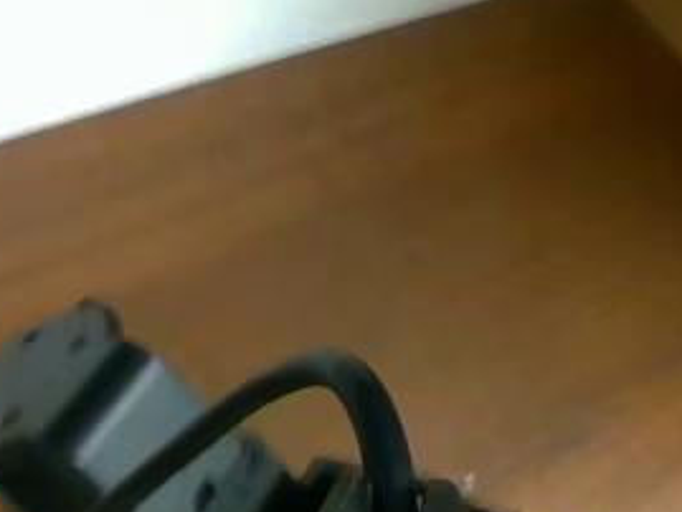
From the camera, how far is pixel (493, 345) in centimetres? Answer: Around 65.6 cm.
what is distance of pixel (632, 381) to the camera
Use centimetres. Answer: It's 67.0 cm away.
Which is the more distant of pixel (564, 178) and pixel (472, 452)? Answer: Pixel (564, 178) lies farther out.
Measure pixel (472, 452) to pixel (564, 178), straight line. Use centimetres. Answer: 29.6 cm or so.
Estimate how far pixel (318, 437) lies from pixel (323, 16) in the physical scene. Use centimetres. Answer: About 37.5 cm.
